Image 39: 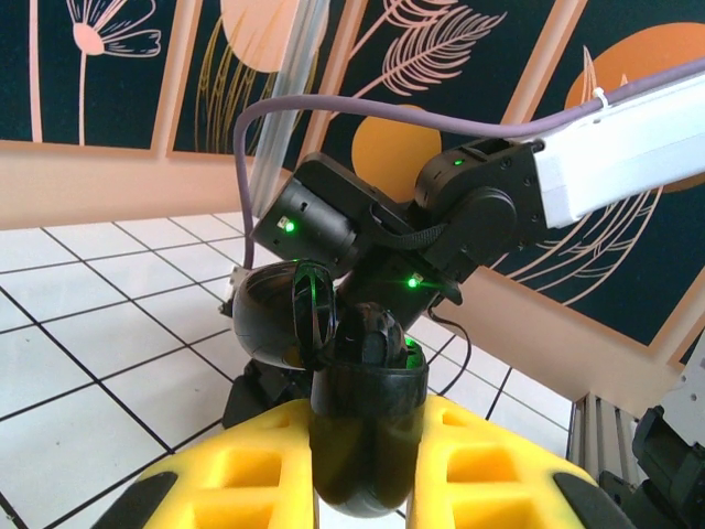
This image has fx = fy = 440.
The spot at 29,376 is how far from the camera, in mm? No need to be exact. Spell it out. Three hundred sixty-three millimetres
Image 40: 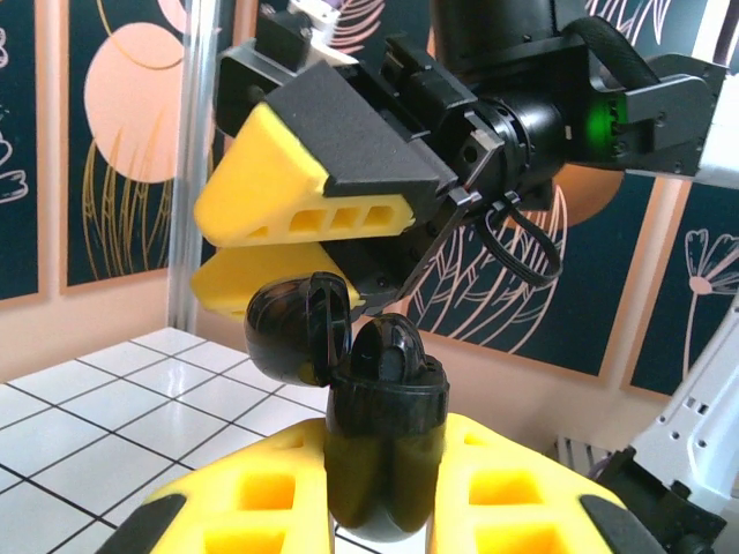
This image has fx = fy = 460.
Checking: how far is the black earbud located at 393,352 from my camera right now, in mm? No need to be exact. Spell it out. Seventy-two millimetres
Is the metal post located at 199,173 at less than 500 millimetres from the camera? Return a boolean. False
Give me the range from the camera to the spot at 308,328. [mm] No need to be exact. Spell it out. Seventy-six millimetres
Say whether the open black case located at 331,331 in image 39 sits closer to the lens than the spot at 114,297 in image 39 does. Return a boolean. True
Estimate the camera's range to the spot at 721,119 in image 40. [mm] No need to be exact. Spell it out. Two hundred forty-three millimetres
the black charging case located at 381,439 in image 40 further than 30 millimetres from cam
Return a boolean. True
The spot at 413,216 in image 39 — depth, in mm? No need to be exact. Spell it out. Two hundred ninety-one millimetres
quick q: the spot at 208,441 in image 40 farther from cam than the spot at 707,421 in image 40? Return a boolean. True
